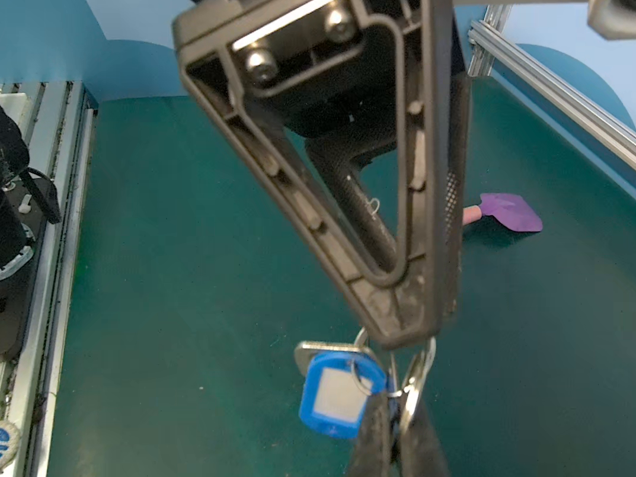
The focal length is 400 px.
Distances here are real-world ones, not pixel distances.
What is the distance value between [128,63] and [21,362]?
424 millimetres

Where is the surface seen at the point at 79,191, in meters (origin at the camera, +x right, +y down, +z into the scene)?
(-0.255, -0.054, 0.491)

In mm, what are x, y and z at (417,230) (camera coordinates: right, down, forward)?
(25, -2, 95)

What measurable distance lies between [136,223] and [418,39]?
0.432 meters

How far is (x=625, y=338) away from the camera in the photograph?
38.9 centimetres

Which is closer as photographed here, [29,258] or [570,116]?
[29,258]

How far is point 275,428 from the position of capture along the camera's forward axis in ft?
1.105

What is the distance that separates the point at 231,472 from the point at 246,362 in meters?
0.075

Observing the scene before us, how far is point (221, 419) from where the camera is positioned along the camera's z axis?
34.0 cm

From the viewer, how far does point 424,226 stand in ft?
0.310

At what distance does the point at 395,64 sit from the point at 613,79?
653 mm

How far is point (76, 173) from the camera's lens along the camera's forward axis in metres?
0.509

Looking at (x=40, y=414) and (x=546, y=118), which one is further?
(x=546, y=118)

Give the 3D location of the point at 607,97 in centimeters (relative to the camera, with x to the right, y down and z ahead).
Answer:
(46.6, -21.0, 54.9)

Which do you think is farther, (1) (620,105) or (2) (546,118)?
(2) (546,118)

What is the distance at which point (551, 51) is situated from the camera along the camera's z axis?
62.8 cm

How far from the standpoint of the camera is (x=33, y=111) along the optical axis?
1.888 ft

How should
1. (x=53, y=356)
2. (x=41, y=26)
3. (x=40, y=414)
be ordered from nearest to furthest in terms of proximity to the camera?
(x=40, y=414)
(x=53, y=356)
(x=41, y=26)

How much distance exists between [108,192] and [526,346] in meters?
0.475

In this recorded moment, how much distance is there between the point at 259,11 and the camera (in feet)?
0.308

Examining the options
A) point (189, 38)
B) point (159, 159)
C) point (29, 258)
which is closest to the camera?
point (189, 38)

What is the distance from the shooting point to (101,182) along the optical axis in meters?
0.501

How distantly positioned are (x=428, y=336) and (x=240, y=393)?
11.19 inches
